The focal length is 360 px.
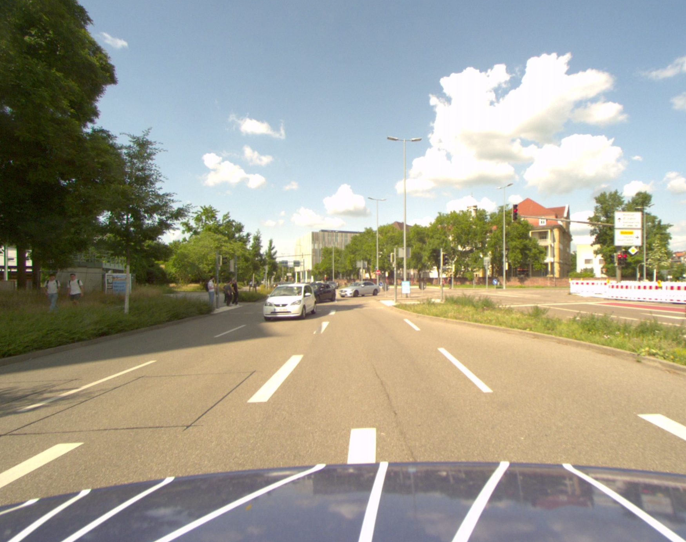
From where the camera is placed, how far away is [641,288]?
65.1ft

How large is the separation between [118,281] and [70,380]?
23.4 metres

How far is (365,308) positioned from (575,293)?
20.4 m

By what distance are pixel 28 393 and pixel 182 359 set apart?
2.61m

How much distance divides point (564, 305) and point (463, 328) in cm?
1105

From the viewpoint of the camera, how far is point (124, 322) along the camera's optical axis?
39.7 ft

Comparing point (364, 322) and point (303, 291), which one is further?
point (303, 291)

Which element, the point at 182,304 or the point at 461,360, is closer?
the point at 461,360

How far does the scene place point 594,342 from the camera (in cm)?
744

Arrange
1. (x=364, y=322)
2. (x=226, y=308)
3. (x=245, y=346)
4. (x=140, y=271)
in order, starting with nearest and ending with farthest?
(x=245, y=346) < (x=364, y=322) < (x=226, y=308) < (x=140, y=271)

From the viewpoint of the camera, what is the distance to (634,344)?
678 cm

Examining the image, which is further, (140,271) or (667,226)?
(667,226)

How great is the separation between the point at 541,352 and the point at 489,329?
9.99ft

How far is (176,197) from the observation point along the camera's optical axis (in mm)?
13993

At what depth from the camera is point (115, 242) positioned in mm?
13805

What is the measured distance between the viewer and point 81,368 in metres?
8.24

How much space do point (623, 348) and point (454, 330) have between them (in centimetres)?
473

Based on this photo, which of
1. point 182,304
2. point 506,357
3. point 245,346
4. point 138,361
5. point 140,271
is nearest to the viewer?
point 506,357

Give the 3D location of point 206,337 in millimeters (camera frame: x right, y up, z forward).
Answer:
(-4222, -2123, 11936)

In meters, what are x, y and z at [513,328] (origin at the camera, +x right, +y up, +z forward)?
(4.75, -1.58, 9.29)

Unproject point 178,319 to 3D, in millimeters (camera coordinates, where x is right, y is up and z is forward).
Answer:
(-6603, -2001, 15512)

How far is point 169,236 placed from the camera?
14722 mm

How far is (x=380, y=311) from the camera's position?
59.4ft
